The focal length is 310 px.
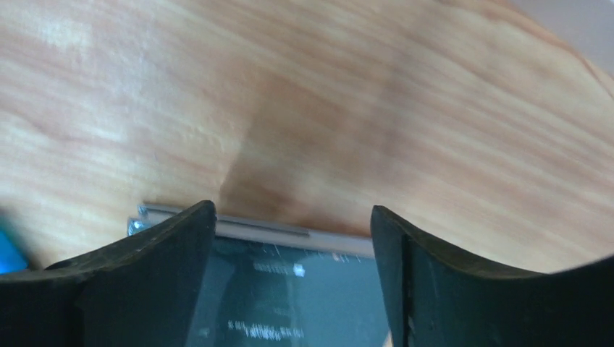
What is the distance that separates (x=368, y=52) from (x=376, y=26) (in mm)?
11

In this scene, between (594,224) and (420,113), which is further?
(594,224)

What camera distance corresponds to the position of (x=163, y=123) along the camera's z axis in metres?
0.14

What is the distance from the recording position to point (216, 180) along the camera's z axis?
158 millimetres

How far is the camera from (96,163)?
149mm

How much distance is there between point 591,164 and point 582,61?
0.06m

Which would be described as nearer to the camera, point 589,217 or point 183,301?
point 183,301

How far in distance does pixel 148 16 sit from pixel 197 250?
0.10 meters

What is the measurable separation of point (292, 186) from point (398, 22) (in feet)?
0.30

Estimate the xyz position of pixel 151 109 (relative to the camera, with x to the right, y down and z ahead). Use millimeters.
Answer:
(-70, -28, 141)

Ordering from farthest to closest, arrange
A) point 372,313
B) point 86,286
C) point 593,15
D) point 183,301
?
point 372,313 > point 593,15 > point 183,301 > point 86,286

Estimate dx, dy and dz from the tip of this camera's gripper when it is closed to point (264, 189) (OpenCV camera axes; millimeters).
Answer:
(-15, -9, 13)

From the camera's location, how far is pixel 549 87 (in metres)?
0.15

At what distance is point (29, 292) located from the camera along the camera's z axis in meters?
0.05

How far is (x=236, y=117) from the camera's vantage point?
146mm

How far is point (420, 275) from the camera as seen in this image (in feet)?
0.27

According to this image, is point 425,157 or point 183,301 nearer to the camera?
point 183,301

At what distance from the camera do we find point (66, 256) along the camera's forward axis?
0.17 meters

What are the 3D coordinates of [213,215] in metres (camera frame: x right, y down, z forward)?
(-0.043, 0.021, 0.147)

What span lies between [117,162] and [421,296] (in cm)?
14.4

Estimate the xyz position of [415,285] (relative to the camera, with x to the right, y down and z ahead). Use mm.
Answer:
(31, 32, 86)

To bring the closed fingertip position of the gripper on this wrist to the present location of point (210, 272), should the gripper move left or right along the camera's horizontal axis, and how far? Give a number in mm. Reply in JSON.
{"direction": "left", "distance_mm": 43}

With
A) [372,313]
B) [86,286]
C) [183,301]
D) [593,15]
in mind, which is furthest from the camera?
[372,313]

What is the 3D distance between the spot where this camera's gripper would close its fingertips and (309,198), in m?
0.02

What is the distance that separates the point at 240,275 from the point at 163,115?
9.0 centimetres

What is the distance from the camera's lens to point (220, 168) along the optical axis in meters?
0.16

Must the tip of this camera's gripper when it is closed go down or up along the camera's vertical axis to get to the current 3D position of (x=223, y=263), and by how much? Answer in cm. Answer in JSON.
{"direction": "down", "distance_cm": 3.0}
